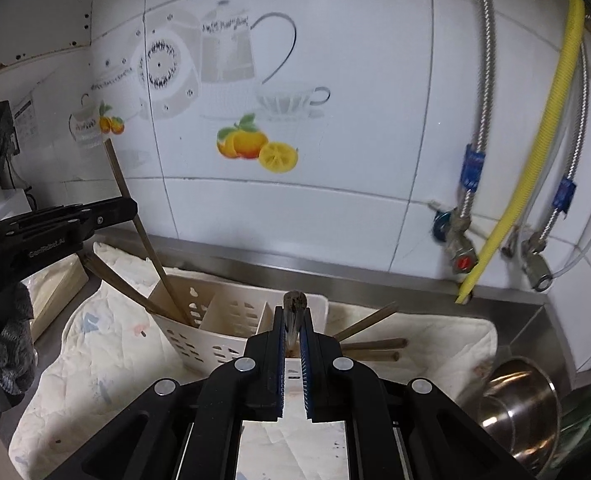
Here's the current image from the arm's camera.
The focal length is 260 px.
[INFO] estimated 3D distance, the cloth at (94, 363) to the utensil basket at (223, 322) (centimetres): 27
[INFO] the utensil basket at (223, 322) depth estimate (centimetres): 30
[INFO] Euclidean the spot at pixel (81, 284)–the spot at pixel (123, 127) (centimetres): 39
